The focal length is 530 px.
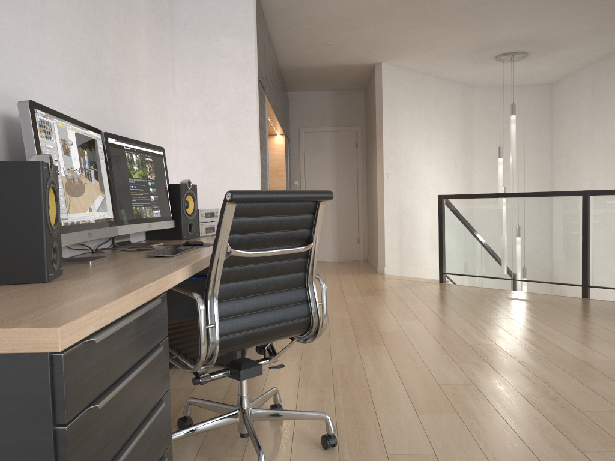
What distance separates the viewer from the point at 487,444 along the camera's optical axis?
6.74ft

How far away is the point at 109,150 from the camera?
2371 mm

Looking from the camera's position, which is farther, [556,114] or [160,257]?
[556,114]

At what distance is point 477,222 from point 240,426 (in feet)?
14.2

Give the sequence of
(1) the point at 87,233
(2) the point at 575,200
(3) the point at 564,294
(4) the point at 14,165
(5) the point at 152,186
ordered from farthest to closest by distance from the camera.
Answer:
(3) the point at 564,294 > (2) the point at 575,200 > (5) the point at 152,186 > (1) the point at 87,233 > (4) the point at 14,165

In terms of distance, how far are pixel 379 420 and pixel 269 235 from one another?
1.02m

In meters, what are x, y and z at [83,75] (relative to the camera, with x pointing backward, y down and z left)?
(-2.37, -0.69, 1.00)

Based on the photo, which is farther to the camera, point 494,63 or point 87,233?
point 494,63

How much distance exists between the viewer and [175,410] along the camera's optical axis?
2.48 m

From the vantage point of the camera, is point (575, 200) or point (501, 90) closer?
point (575, 200)

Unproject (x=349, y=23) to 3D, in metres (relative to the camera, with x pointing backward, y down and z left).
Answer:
(-5.22, -2.03, -0.41)

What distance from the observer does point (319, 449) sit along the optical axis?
2048 mm

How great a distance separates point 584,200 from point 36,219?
480 centimetres

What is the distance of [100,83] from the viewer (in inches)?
101

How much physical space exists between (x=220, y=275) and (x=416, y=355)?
190 centimetres

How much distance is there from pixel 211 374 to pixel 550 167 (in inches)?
306

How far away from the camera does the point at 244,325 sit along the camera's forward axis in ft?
6.04

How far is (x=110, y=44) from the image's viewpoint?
2686 millimetres

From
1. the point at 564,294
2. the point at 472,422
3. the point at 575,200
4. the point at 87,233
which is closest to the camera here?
the point at 87,233

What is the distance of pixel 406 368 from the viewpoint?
3003 mm

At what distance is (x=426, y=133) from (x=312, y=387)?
545 cm

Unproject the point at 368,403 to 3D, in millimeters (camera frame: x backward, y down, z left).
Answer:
(-2499, 813, -286)

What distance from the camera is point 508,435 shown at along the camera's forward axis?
213 cm
